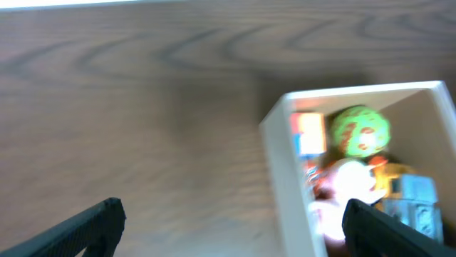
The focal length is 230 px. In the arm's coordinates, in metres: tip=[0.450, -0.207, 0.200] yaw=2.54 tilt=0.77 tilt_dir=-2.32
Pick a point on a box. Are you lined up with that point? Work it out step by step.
Box: at (414, 103)
Where the gripper would land if lowered vertically: (205, 205)
Error right in the picture ≈ 0.247 m
Error up in the picture ≈ 0.120 m
Picture right, in the arm's axes = (cos(yaw), sin(yaw)) = (cos(2.54), sin(2.54)) = (-0.824, 0.566)
Picture up, in the arm's axes = (-sin(yaw), cos(yaw)) = (-0.566, -0.824)
Move = error right × picture right + error up × picture up = 0.247 × (-0.824, 0.566) + 0.120 × (-0.566, -0.824) = (-0.271, 0.041) m
Target = tip + move = (0.450, -0.207) + (-0.271, 0.041) = (0.179, -0.166) m
Distance to move = √((-0.271)² + 0.041²) = 0.274 m
Lined up (within 0.02 m)? 0.274 ≥ 0.02, so no
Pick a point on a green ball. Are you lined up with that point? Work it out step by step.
Green ball: at (360, 128)
Where the gripper would land if lowered vertically: (205, 205)
Error right in the picture ≈ 0.178 m
Error up in the picture ≈ 0.088 m
Picture right, in the arm's axes = (cos(yaw), sin(yaw)) = (cos(2.54), sin(2.54)) = (-0.824, 0.566)
Picture up, in the arm's axes = (-sin(yaw), cos(yaw)) = (-0.566, -0.824)
Move = error right × picture right + error up × picture up = 0.178 × (-0.824, 0.566) + 0.088 × (-0.566, -0.824) = (-0.196, 0.028) m
Target = tip + move = (0.450, -0.207) + (-0.196, 0.028) = (0.254, -0.179) m
Distance to move = √((-0.196)² + 0.028²) = 0.198 m
Lined up (within 0.02 m)? 0.198 ≥ 0.02, so no
